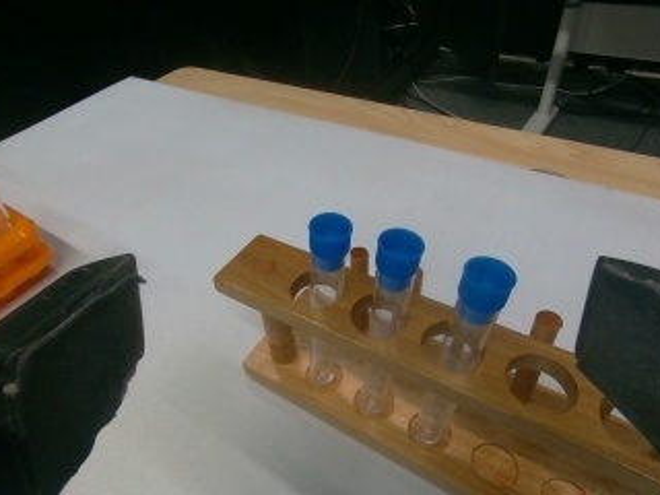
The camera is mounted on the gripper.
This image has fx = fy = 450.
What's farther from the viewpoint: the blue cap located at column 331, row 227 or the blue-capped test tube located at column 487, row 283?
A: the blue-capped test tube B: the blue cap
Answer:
B
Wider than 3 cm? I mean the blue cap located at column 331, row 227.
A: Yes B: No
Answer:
B
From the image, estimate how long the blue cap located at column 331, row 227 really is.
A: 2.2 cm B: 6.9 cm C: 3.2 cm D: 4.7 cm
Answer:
A
